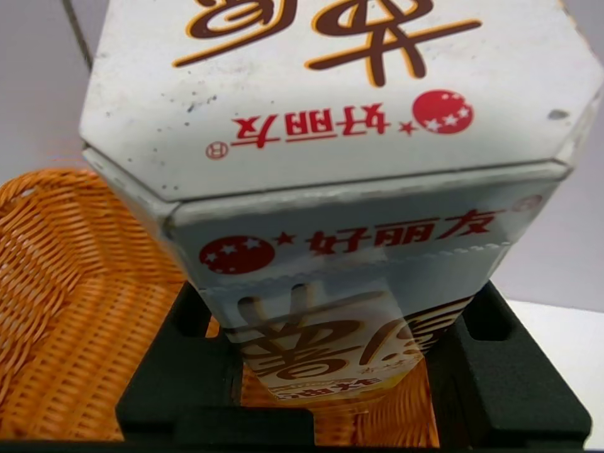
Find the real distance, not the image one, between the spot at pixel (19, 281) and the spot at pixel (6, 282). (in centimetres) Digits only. 0.9
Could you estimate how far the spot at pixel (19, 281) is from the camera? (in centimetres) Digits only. 27.1
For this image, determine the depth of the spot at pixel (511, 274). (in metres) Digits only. 0.322
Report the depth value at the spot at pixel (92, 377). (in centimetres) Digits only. 26.3
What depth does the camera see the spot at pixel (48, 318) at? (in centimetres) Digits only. 28.5
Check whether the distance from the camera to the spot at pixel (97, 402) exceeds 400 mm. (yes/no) no
